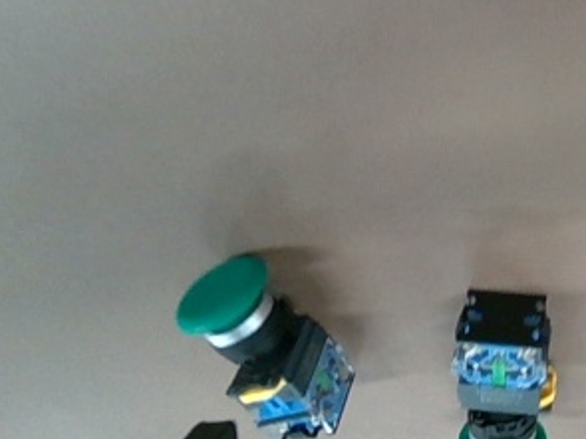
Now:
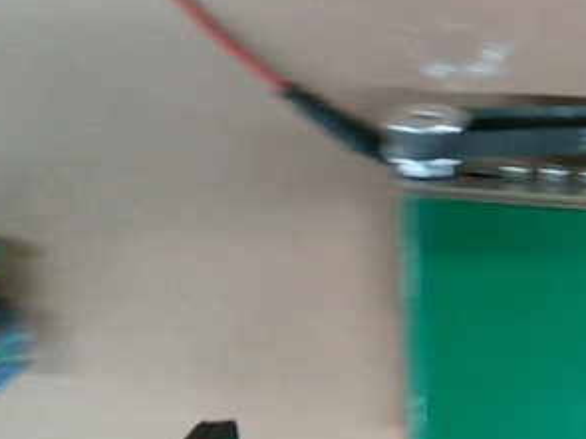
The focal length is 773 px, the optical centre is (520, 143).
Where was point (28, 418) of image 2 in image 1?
[373, 427]
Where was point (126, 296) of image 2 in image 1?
[439, 274]
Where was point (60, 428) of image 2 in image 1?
[410, 429]
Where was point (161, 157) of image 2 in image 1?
[432, 91]
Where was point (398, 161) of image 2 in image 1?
out of view
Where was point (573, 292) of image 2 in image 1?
out of view
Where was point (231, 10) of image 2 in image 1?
out of view
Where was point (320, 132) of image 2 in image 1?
out of view
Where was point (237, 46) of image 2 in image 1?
out of view
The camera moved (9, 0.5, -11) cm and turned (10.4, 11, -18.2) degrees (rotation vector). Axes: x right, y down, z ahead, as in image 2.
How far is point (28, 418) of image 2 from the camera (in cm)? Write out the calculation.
In image 1: (373, 427)
Lens distortion: too large to triangulate
Depth by eye ≈ 42.9 cm
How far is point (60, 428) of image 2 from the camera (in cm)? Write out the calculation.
In image 1: (410, 429)
Lens distortion: too large to triangulate
Depth by eye ≈ 43.0 cm
